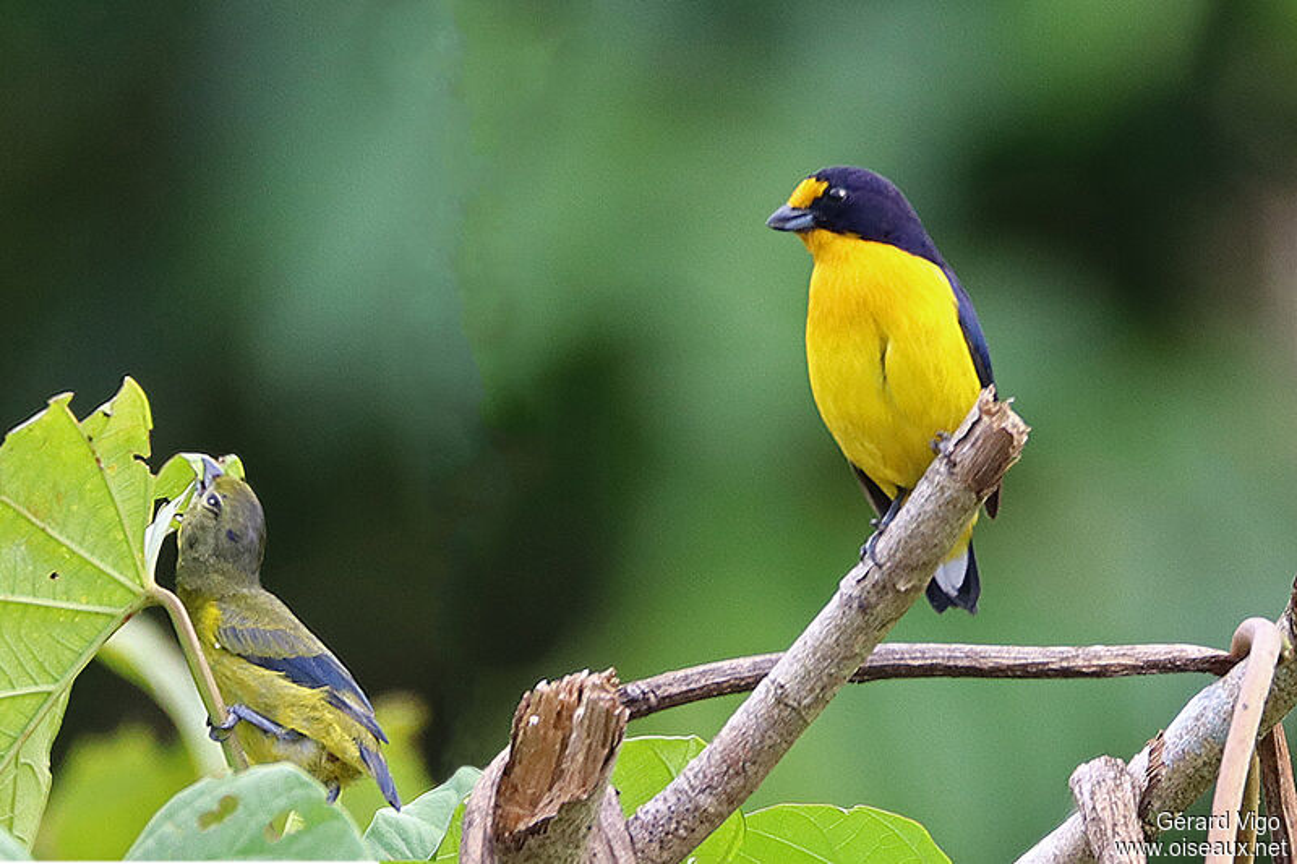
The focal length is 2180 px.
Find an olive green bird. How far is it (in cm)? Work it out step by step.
Position in the image: (269, 649)
Edges: (192, 503), (396, 808)
Span in the image = sqrt((396 - 192)^2 + (808 - 503)^2) = 367 px
True span ≈ 9.6 cm
Distance from the camera = focal length * true span / span in the image = 2180 * 9.6 / 367 = 57.0 cm
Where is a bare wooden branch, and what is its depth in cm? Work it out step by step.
Position in the image: (936, 667)
Edges: (620, 691), (1228, 652)
Span in the image = sqrt((1228 - 620)^2 + (691 - 652)^2) = 609 px
True span ≈ 13.7 cm
Distance from the camera = focal length * true span / span in the image = 2180 * 13.7 / 609 = 49.0 cm
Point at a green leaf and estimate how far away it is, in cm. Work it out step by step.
Position in the image: (250, 821)
Edges: (146, 827), (351, 817)
Span in the image = sqrt((351 - 146)^2 + (827 - 817)^2) = 205 px
True span ≈ 4.1 cm
Distance from the camera = focal length * true span / span in the image = 2180 * 4.1 / 205 = 43.6 cm
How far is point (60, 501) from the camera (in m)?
0.56
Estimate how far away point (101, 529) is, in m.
0.56
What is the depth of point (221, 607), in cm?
57.5
